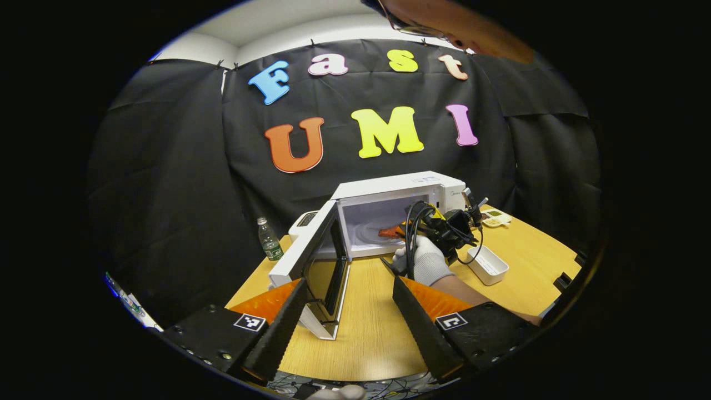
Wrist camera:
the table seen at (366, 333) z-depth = 26.6 cm
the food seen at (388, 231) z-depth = 59.9 cm
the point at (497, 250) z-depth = 42.4 cm
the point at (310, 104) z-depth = 75.4 cm
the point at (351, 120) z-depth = 79.1 cm
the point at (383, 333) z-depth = 25.9 cm
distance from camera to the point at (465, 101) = 73.3 cm
